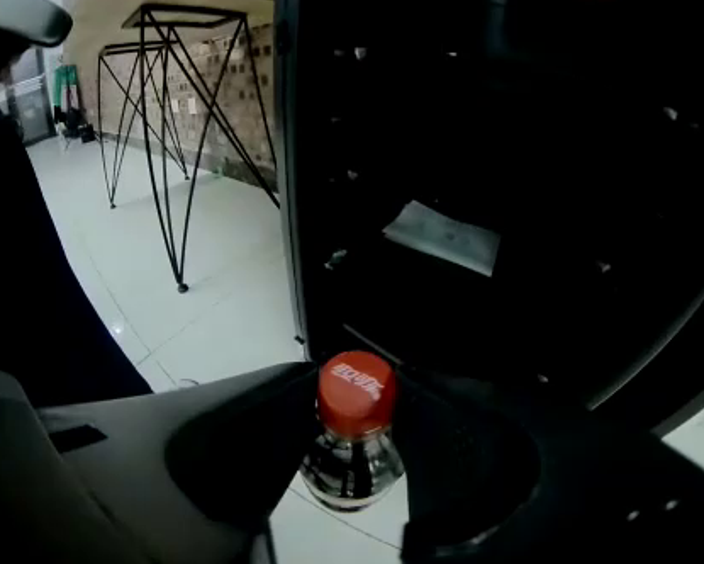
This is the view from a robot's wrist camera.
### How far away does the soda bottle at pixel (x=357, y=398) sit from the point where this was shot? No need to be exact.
4 inches

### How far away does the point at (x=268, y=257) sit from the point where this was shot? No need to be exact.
32 inches

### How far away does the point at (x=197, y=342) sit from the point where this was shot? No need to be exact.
22 inches

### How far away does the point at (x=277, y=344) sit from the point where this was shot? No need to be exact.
23 inches

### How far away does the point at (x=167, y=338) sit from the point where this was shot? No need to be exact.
22 inches

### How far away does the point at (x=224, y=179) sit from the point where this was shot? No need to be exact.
52 inches

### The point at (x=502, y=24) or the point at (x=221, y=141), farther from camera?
the point at (x=221, y=141)

